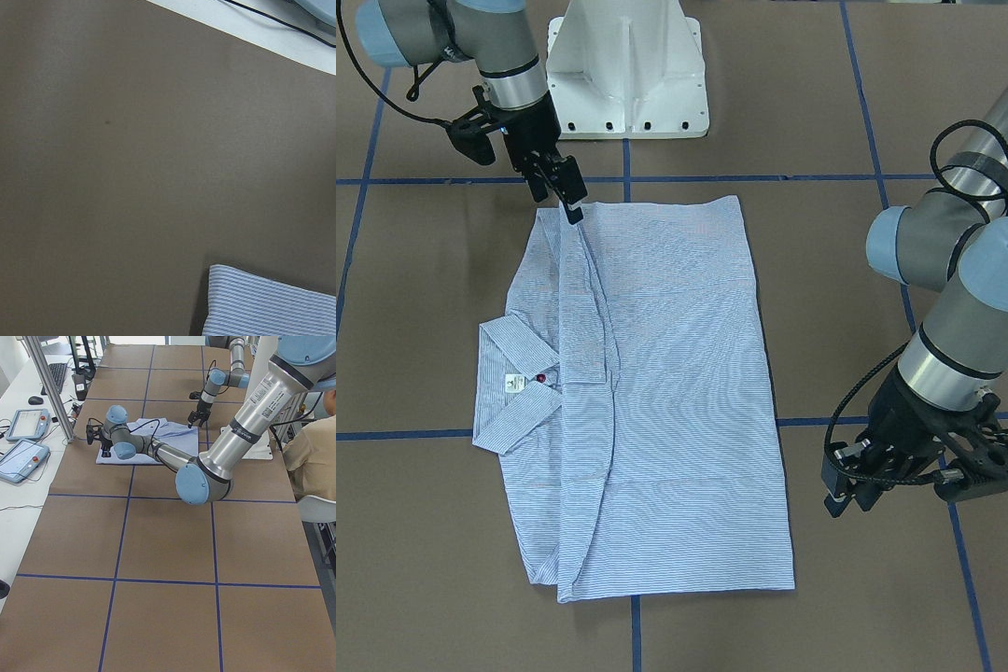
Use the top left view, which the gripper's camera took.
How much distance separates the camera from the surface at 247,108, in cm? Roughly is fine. Around 35 cm.
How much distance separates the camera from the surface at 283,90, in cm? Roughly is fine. Around 36 cm.
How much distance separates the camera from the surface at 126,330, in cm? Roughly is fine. Around 26 cm.
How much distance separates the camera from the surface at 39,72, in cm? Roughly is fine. Around 30 cm.
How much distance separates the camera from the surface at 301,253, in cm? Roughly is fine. Around 32 cm.
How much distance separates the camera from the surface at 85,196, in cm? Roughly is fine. Around 28 cm.
